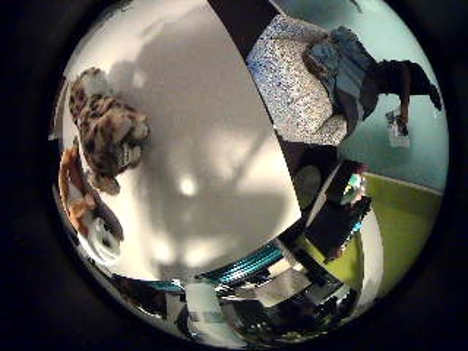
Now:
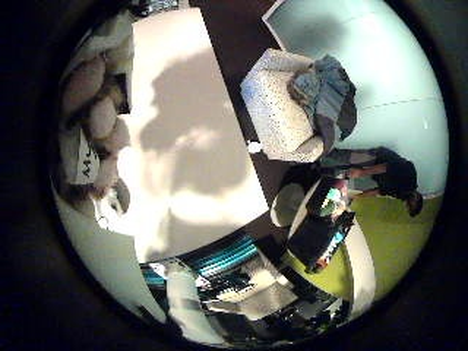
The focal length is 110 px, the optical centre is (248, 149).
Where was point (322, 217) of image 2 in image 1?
[342, 205]
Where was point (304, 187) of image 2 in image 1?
[321, 170]
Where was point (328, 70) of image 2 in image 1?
[345, 42]
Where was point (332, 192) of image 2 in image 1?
[354, 178]
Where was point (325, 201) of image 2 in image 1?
[346, 187]
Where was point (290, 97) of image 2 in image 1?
[307, 70]
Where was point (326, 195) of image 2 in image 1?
[348, 181]
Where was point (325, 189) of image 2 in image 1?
[346, 174]
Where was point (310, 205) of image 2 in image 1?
[330, 192]
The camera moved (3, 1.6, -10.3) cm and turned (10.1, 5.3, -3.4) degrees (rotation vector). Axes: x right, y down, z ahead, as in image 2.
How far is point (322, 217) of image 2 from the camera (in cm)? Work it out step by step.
Match in image 1: (342, 205)
Lens distortion: too large to triangulate
Depth: about 67.0 cm
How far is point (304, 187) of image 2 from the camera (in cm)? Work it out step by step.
Match in image 1: (321, 170)
Lens distortion: too large to triangulate
Depth: about 151.6 cm
